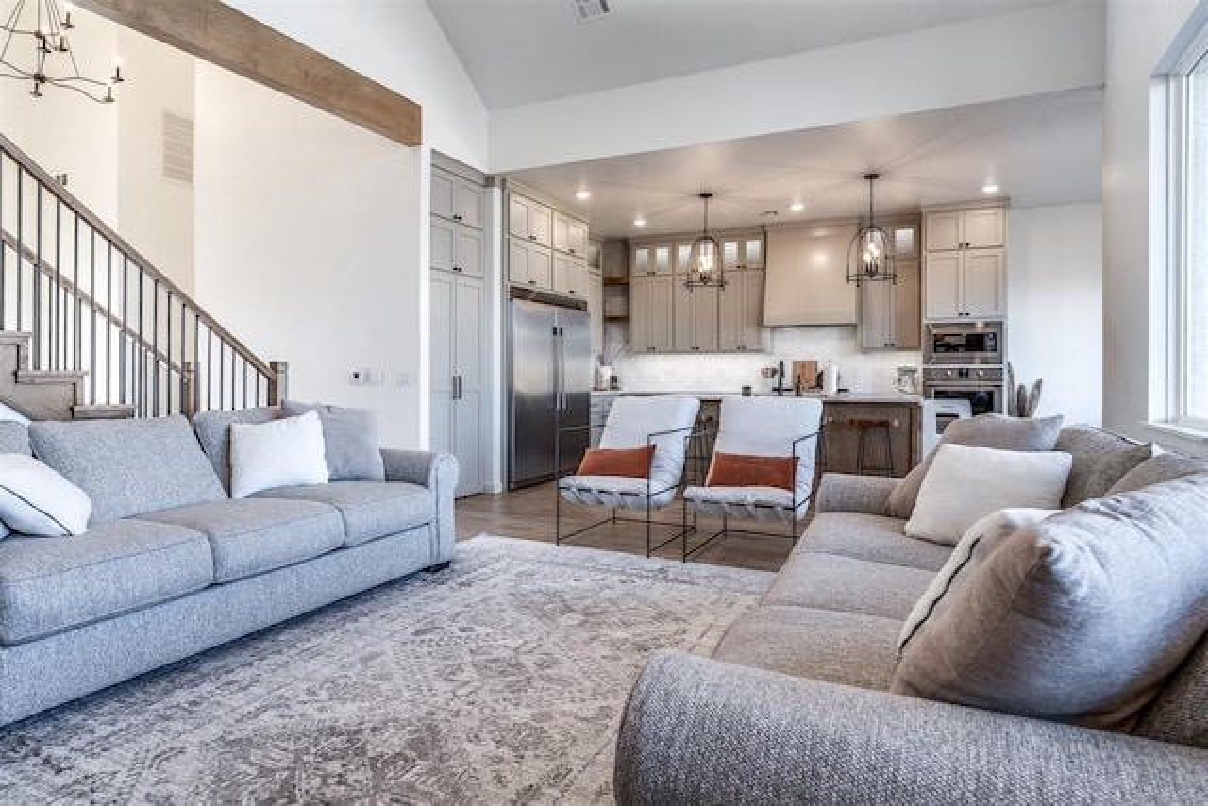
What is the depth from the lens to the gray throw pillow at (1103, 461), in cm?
219.3
